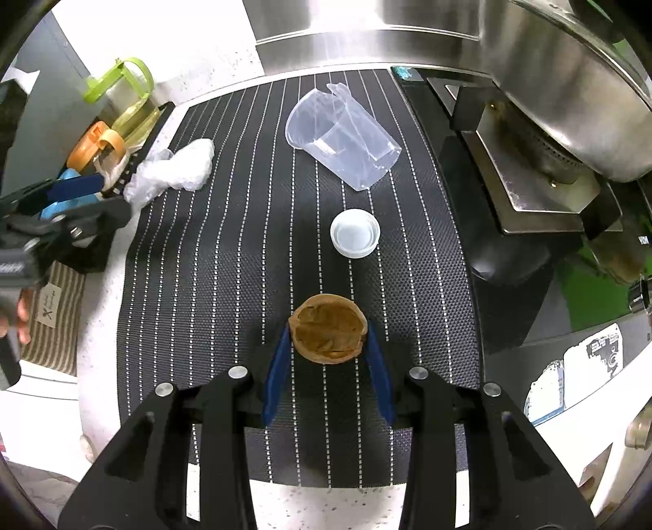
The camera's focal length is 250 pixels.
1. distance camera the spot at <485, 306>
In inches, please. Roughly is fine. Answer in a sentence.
The spot at <485, 306> sits 6 inches from the camera.
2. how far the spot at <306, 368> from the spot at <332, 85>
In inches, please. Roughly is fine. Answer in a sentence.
The vector from the spot at <306, 368> to the spot at <332, 85> has a length of 8 inches.
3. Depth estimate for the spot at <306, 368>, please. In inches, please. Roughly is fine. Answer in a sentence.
From the lens, the spot at <306, 368> is about 6 inches away.
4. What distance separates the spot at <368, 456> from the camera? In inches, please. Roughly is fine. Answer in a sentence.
The z-distance from the camera to the spot at <368, 456> is 5 inches.
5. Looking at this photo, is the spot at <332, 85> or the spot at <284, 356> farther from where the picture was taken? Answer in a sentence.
Seen from the camera, of the spot at <332, 85> and the spot at <284, 356> the further one is the spot at <332, 85>.
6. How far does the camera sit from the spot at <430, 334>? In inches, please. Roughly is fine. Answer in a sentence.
By my estimate, the spot at <430, 334> is 6 inches from the camera.
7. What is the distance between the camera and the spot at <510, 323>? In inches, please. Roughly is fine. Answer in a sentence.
The distance from the camera to the spot at <510, 323> is 5 inches.
